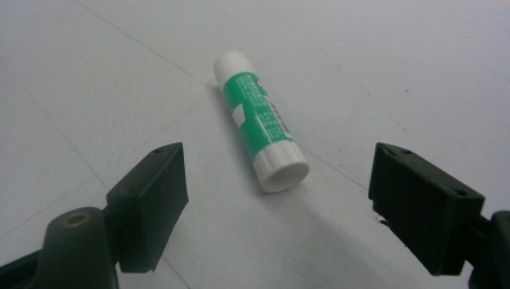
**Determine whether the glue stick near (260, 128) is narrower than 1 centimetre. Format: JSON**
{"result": false}

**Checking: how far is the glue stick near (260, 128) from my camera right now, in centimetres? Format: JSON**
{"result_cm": 13.5}

